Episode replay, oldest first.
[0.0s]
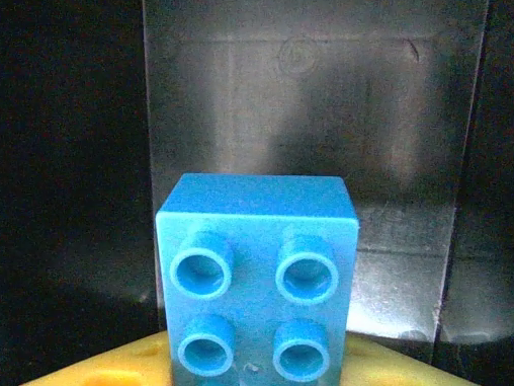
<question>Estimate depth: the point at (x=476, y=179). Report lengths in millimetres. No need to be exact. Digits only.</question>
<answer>106</answer>
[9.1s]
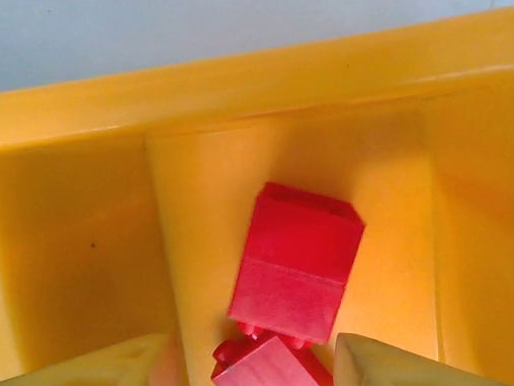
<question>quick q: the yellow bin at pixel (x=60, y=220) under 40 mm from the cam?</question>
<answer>No.</answer>
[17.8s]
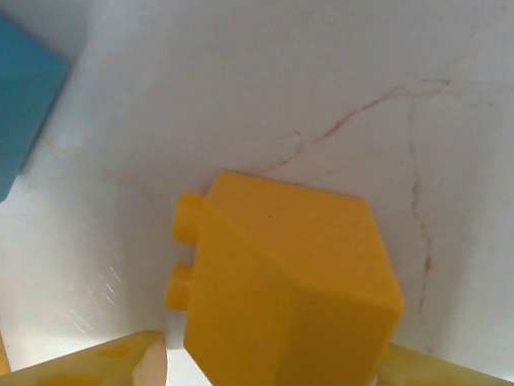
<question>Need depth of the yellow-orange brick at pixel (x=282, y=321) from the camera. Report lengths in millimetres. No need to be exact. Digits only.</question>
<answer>56</answer>
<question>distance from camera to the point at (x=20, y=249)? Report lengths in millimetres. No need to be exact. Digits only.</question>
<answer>89</answer>
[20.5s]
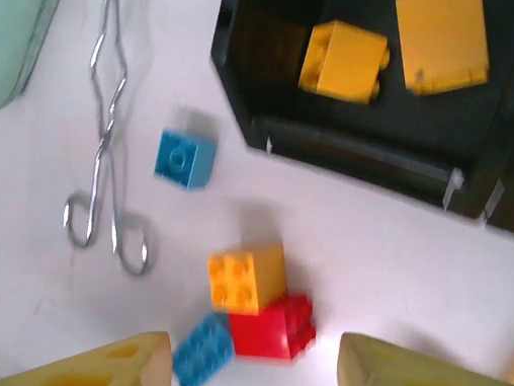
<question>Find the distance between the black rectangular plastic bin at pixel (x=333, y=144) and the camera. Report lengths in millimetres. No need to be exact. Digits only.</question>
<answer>186</answer>
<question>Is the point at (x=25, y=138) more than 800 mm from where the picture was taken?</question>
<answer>No.</answer>
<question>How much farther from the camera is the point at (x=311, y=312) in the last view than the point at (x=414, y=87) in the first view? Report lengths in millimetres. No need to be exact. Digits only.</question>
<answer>129</answer>
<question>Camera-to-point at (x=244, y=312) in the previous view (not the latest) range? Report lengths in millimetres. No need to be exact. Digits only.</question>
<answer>61</answer>
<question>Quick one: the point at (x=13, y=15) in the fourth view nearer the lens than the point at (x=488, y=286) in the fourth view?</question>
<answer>No.</answer>
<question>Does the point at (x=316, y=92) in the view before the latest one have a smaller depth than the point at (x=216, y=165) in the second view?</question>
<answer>Yes.</answer>
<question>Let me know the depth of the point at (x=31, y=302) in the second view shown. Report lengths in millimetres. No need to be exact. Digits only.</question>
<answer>86</answer>
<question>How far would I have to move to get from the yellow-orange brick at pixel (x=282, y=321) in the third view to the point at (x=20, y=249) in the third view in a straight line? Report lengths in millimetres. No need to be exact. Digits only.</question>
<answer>66</answer>
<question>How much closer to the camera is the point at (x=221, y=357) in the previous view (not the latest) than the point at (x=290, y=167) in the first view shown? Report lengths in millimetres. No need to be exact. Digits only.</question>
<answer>56</answer>
